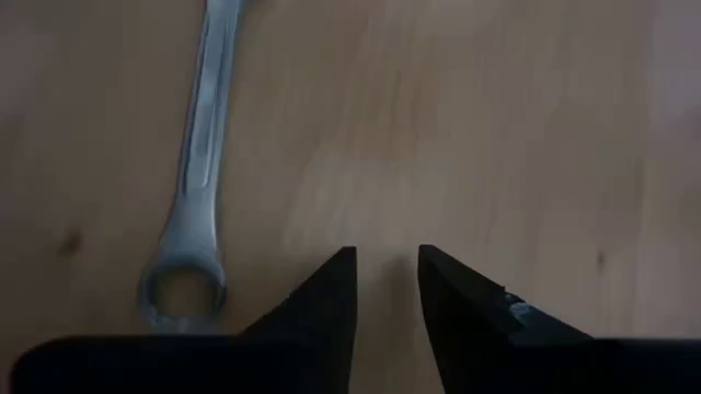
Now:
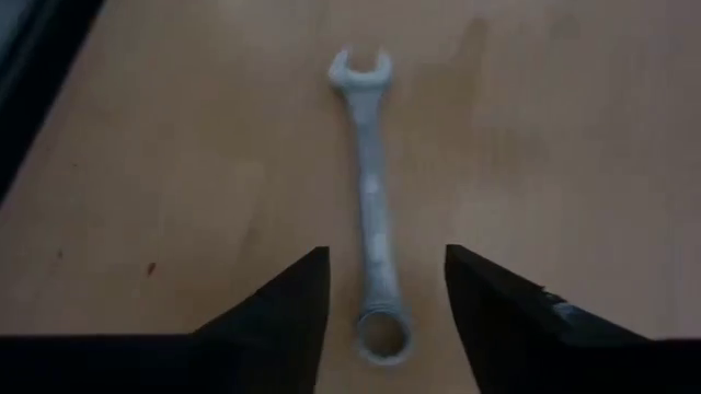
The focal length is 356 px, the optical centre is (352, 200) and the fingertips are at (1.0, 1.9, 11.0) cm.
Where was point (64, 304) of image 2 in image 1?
out of view
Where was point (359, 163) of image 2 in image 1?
[200, 62]
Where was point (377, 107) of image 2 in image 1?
[240, 7]
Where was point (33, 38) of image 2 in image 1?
out of view
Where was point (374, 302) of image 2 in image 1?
[180, 249]
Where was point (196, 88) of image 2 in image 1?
out of view
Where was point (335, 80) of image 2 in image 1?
out of view
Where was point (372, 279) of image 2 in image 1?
[186, 216]
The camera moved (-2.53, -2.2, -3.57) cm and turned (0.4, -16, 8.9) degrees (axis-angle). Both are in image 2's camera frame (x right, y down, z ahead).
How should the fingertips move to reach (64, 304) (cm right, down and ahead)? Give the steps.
Same point in image 1: out of view, so can't triangulate
Estimated depth ≈ 15.7 cm
Right of the camera ≈ -12.9 cm
Down from the camera ≈ 4.7 cm
Offset = (right, down, depth) − fingertips = (-12.9, 4.7, 15.7) − (1.0, 1.9, 11.0) = (-13.9, 2.8, 4.7) cm
Would closing now pinch that exact spot? no
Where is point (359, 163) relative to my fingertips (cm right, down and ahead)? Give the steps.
Same point in image 1: (200, 62)
Lens distortion: small
Corrected for the turn = (200, 62) rotated by (-0.4, 16, -8.9) degrees = (290, 91)
Disparity in y = 91 − 163 = -72 px
Pixels from centre = 91 − 200 = -109 px
Depth = (focal length × move down − pixels from centre × move ahead) / disparity = (356 × (-2.2) − (-109) × (-3.57)) / (-72) = (-783.2 − 389.13) / (-72) = -1172.33 / (-72) = 16.3 cm
Right of the camera = (x − centre x) × depth / focal length = (359 − 352) × 16.3 / 356 = 0.3 cm
Down from the camera = (y − centre y) × depth / focal length = (163 − 200) × 16.3 / 356 = -1.7 cm
Offset = (right, down, depth) − fingertips = (0.3, -1.7, 16.3) − (1.0, 1.9, 11.0) = (-0.7, -3.6, 5.3) cm
Would closing now pinch that exact spot? no
